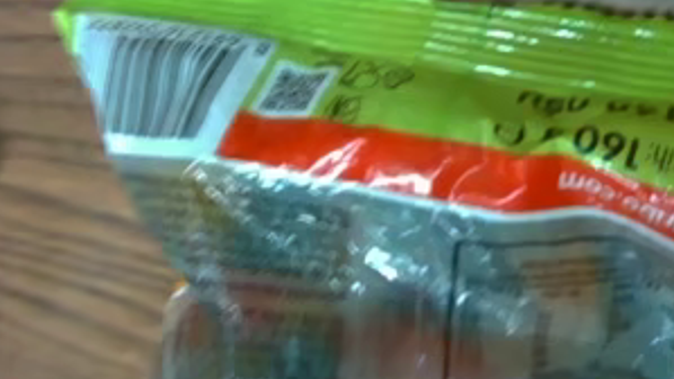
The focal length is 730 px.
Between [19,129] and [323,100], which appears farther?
[19,129]

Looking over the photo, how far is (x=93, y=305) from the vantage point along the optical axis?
195 mm

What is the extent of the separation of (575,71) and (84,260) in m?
0.132

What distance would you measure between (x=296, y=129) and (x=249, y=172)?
1.0 cm

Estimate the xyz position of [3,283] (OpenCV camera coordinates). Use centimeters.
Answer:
(-8.9, 2.5, 21.1)

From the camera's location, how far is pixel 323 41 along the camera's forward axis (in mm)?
130

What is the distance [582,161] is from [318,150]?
4.0cm

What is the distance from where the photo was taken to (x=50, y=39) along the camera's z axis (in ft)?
0.575

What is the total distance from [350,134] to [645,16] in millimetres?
49

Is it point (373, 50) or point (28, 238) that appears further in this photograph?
point (28, 238)

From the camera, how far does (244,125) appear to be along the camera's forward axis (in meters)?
0.120

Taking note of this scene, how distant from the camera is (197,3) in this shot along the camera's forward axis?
0.135 meters

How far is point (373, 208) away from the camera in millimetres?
113

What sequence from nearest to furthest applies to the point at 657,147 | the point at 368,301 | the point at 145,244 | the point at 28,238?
the point at 657,147 → the point at 368,301 → the point at 145,244 → the point at 28,238

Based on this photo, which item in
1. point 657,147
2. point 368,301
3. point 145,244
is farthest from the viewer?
point 145,244

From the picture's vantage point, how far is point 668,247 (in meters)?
0.098

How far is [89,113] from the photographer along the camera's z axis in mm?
176

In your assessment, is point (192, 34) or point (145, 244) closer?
point (192, 34)

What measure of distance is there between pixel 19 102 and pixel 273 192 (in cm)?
9.7

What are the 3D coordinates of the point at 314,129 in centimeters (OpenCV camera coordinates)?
(-0.3, -0.9, 11.6)

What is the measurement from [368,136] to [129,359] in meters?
0.111

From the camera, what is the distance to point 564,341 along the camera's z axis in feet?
0.365

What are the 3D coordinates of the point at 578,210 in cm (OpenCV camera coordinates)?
(3.5, 0.3, 10.2)
